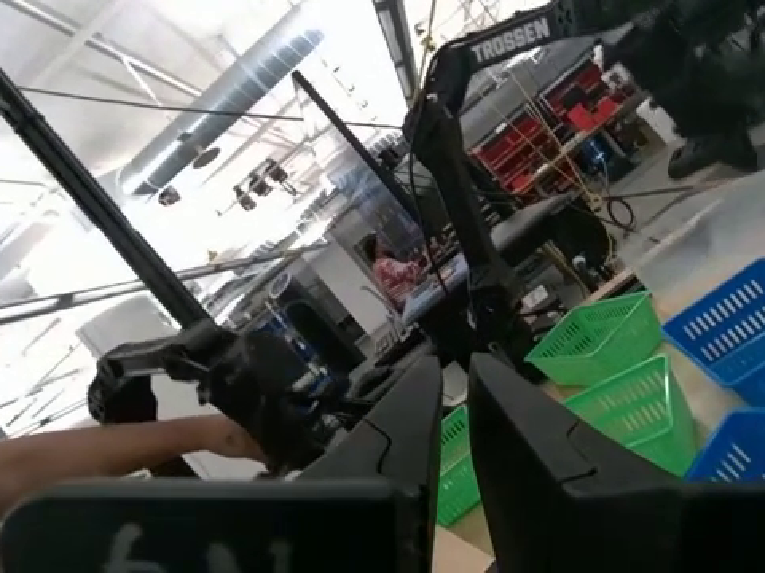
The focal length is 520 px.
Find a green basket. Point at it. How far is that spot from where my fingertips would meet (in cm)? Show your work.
Where the fingertips would meet: at (455, 379), depth: about 10.9 cm
Green basket: at (582, 360), depth: about 58.9 cm
Ahead = object depth - fingertip depth = 58.9 - 10.9 = 48.0 cm
Right of the fingertips: about 19.2 cm
Down from the fingertips: about 6.1 cm
Distance = sqrt(ahead^2 + right^2 + down^2) = sqrt(48.0^2 + 19.2^2 + 6.1^2) = 52.1 cm
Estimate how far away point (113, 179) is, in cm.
348.3
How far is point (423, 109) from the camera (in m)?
0.67
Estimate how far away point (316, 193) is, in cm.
426.0
